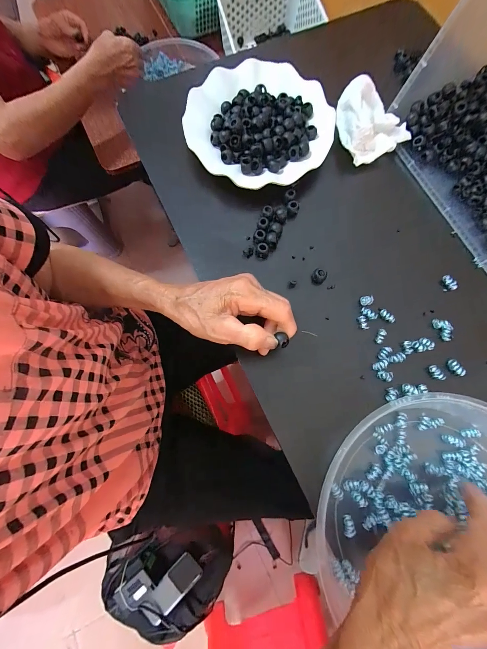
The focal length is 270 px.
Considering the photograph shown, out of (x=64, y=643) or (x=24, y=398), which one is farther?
(x=64, y=643)

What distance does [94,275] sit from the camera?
318mm

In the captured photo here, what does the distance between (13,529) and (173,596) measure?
54.0 centimetres

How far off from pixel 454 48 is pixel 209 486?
0.652 m

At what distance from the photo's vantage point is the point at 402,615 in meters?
0.179

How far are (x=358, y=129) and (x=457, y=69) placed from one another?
12.2 centimetres

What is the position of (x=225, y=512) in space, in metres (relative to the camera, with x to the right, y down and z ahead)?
(-0.031, 0.324, 0.472)

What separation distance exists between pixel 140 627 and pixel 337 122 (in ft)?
3.029

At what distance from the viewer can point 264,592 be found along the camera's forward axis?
2.818 ft

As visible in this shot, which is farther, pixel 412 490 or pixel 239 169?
pixel 239 169

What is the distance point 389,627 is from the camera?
178 mm

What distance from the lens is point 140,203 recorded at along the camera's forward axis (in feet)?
4.381

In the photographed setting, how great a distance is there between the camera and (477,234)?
0.323 m

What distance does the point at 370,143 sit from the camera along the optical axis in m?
0.333

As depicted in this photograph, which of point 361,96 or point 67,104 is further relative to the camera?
point 67,104

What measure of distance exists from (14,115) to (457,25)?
689 mm

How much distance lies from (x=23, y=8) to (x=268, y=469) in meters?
2.191

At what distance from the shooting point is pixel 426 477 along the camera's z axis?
265 millimetres

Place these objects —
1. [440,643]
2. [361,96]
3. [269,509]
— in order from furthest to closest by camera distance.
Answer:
[269,509] > [361,96] > [440,643]

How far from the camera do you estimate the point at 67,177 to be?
0.763m

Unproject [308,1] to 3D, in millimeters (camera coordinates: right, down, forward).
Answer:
(136, -671, 569)

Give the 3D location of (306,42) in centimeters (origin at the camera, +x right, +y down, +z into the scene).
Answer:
(9.4, -42.2, 40.9)

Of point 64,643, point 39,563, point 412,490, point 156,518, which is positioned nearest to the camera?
point 39,563
